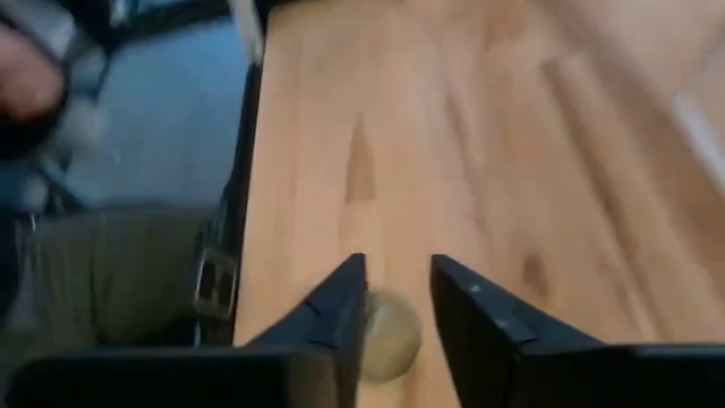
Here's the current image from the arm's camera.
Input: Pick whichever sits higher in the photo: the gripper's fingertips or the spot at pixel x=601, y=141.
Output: the spot at pixel x=601, y=141
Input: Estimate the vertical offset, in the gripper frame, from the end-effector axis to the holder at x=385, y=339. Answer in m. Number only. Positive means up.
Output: -0.138
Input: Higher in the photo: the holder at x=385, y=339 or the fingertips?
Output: the fingertips
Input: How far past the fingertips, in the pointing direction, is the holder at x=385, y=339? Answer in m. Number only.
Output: 0.129
